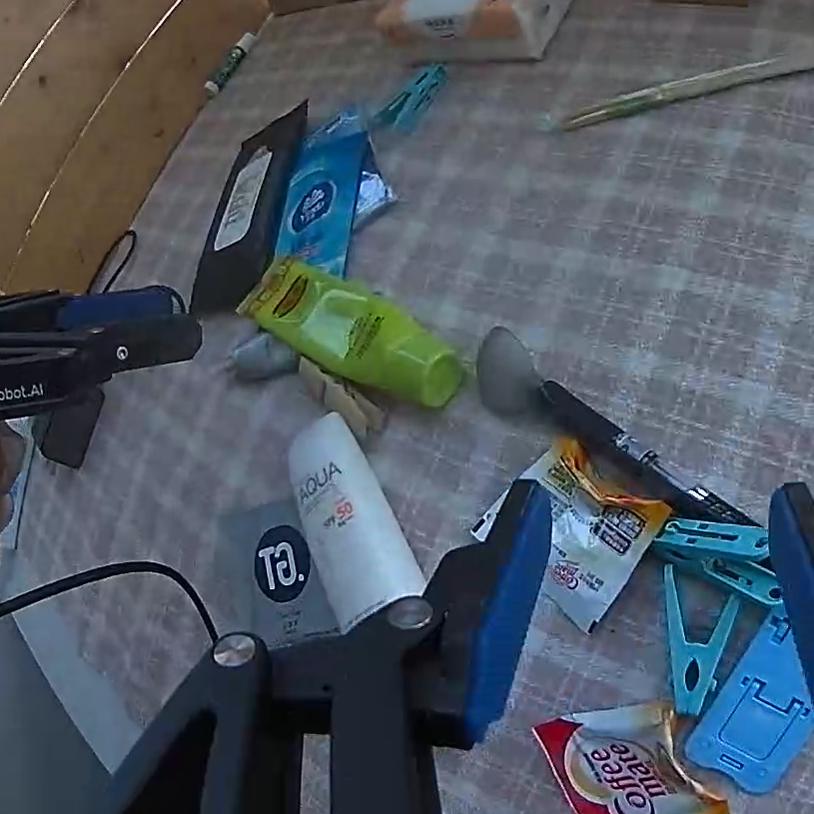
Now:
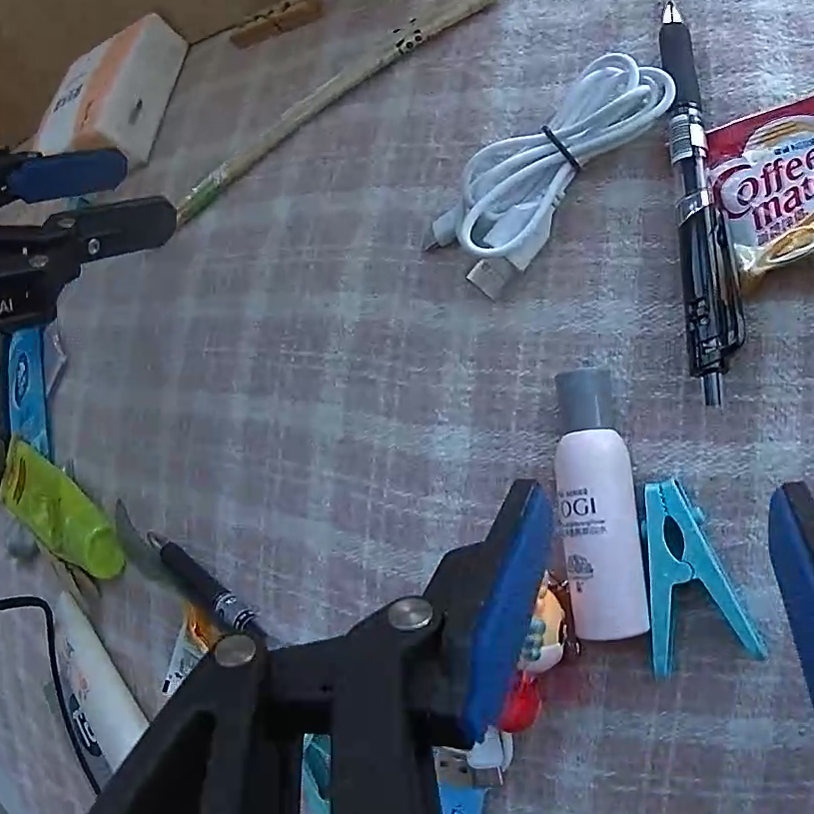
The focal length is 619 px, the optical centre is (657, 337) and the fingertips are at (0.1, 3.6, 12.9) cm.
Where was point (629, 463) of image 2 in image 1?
out of view
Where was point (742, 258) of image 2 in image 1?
out of view
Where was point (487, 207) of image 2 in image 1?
out of view
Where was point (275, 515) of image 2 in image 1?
[705, 373]
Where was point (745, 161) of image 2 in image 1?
out of view
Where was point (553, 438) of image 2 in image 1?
out of view
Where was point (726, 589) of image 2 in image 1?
out of view
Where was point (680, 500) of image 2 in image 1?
out of view
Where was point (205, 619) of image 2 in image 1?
[585, 455]
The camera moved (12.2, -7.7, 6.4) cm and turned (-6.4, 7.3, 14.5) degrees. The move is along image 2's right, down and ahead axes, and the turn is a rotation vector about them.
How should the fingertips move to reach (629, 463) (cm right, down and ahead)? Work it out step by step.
In image 1: out of view, so can't triangulate
Depth ≈ 16.0 cm
Right of the camera = (x − centre x) × depth / focal length = (629 − 657) × 16.0 / 619 = -0.7 cm
Down from the camera = (y − centre y) × depth / focal length = (463 − 337) × 16.0 / 619 = 3.3 cm
From the fingertips = (right, down, depth) − fingertips = (-0.7, 3.3, 16.0) − (0.1, 3.6, 12.9) = (-0.8, -0.3, 3.1) cm
Between the fingers? no
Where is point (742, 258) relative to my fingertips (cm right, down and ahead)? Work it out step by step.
In image 1: out of view, so can't triangulate
Depth ≈ 17.2 cm
Right of the camera = (x − centre x) × depth / focal length = (742 − 657) × 17.2 / 619 = 2.4 cm
Down from the camera = (y − centre y) × depth / focal length = (258 − 337) × 17.2 / 619 = -2.2 cm
From the fingertips = (right, down, depth) − fingertips = (2.4, -2.2, 17.2) − (0.1, 3.6, 12.9) = (2.3, -5.8, 4.3) cm
Between the fingers? no
